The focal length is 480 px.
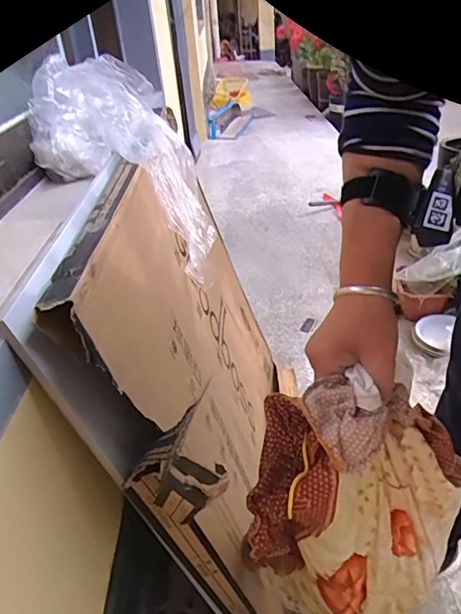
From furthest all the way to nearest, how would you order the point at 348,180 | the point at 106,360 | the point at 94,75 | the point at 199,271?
the point at 199,271
the point at 94,75
the point at 348,180
the point at 106,360

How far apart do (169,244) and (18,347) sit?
398 mm

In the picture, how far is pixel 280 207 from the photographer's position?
9.010 ft

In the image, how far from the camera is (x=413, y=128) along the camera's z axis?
45.5 cm

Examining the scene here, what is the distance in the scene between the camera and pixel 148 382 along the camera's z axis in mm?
488

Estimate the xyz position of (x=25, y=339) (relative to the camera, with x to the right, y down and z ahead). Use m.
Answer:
(-0.170, 0.027, 0.397)

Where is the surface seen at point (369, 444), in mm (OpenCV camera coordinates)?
(112, 110, 385)

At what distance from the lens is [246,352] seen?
1202mm

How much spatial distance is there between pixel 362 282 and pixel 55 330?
27.8 centimetres

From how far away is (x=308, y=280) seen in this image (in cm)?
198.2

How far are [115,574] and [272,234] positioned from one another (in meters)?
1.97

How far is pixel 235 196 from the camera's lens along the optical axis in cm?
292.1

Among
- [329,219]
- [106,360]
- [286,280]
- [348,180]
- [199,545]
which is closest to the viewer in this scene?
[106,360]

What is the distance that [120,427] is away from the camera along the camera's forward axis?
0.47 m

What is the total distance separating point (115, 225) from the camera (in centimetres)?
52.9

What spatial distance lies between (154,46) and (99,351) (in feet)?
4.42

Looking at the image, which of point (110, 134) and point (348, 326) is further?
point (110, 134)

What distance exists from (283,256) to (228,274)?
97.9cm

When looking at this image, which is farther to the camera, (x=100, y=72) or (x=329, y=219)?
(x=329, y=219)

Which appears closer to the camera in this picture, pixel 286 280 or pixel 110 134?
pixel 110 134

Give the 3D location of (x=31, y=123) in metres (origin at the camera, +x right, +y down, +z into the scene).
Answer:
(-0.297, -0.275, 0.719)

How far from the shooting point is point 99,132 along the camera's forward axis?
29.11 inches

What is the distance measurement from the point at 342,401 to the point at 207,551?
0.29 meters
